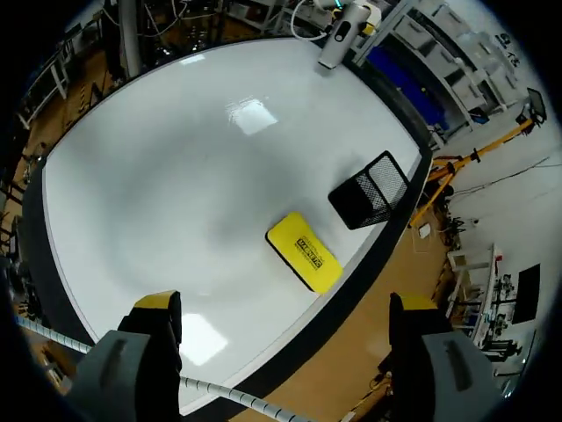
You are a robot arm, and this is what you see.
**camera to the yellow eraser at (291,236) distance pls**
0.229 m

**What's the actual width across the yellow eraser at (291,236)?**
0.052 m

